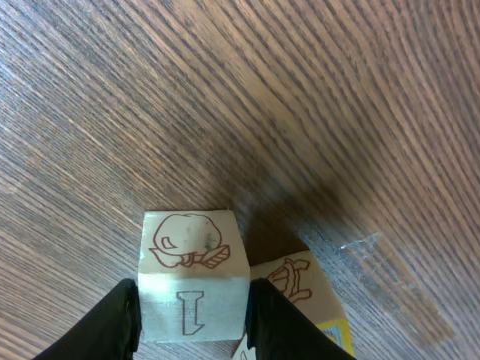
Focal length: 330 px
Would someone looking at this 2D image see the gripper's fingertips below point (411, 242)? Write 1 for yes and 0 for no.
1.
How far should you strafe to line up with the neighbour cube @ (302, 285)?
Right by 3.7 centimeters.
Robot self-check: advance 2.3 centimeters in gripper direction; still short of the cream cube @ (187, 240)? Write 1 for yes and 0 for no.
0
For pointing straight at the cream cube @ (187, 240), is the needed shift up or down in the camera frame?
Up.
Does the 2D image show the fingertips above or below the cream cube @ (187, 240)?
Below.
